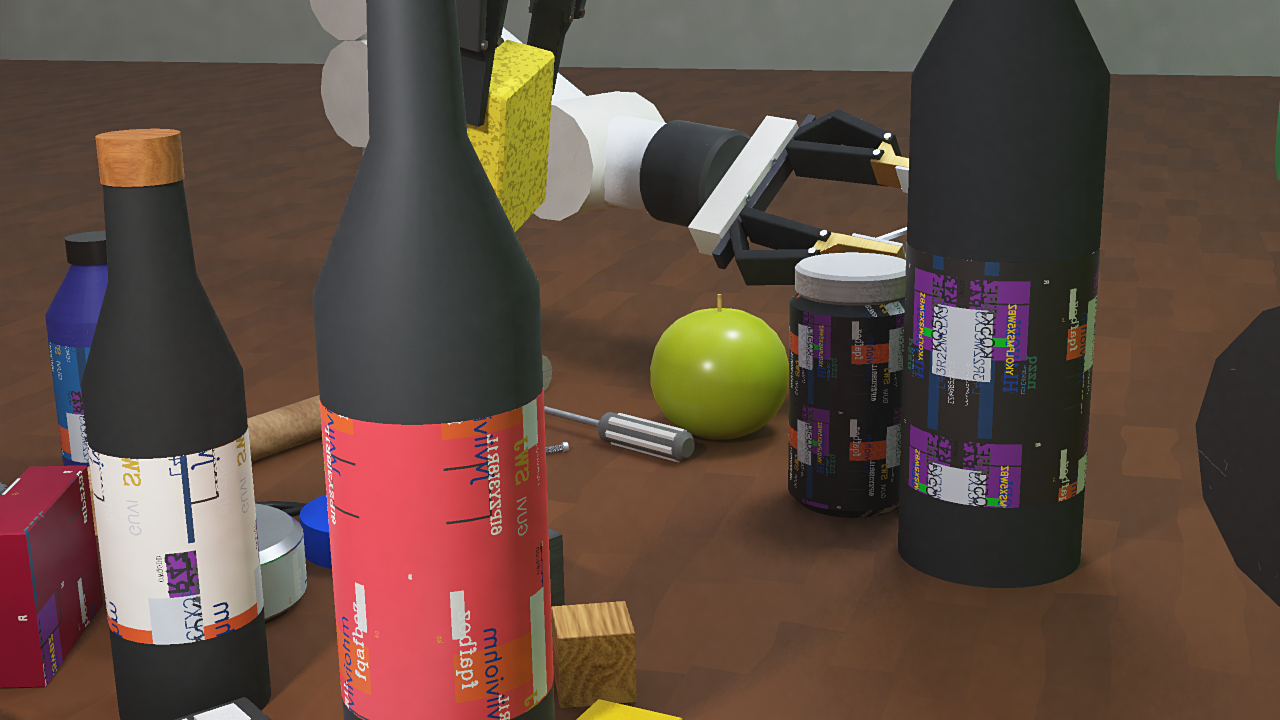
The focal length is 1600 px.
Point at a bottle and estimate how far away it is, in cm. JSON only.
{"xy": [169, 454], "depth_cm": 59.3}
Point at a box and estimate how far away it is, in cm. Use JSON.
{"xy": [45, 572], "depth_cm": 66.9}
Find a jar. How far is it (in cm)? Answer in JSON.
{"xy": [846, 383], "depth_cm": 81.0}
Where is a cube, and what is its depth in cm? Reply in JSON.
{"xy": [593, 654], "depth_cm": 63.7}
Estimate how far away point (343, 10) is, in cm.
118.7
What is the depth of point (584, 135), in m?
1.07
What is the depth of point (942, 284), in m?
0.72
